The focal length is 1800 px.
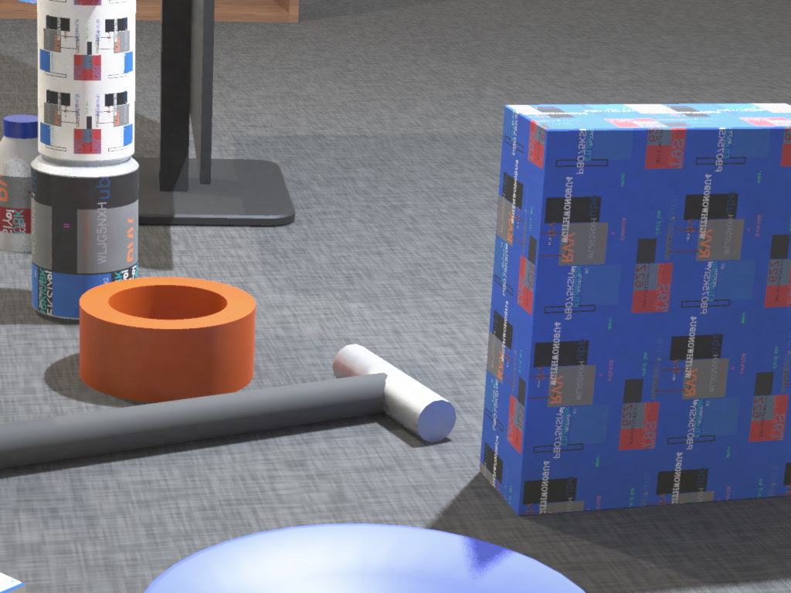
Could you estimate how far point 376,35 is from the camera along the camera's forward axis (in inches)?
102.00

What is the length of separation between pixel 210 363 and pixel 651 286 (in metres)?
0.30

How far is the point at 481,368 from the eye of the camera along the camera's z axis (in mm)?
1203

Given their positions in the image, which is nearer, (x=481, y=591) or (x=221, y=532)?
(x=481, y=591)

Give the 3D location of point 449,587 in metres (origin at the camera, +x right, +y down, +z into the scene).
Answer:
(0.026, 0.140, 0.862)

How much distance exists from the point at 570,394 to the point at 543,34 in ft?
5.88

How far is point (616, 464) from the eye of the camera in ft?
3.21

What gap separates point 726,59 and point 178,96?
1.19 metres

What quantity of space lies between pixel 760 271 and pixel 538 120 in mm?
150

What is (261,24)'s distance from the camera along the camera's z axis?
264.2cm

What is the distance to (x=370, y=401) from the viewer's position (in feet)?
3.58

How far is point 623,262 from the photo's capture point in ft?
3.10

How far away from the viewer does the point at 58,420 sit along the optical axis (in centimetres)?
100.4

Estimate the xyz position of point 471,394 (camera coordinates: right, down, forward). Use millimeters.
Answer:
(49, 63, 1153)

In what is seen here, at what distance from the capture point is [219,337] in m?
1.11

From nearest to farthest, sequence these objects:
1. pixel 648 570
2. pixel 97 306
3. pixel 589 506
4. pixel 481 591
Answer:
pixel 481 591
pixel 648 570
pixel 589 506
pixel 97 306

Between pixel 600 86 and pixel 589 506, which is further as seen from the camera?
pixel 600 86

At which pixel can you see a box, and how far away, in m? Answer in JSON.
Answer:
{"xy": [640, 307], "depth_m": 0.955}
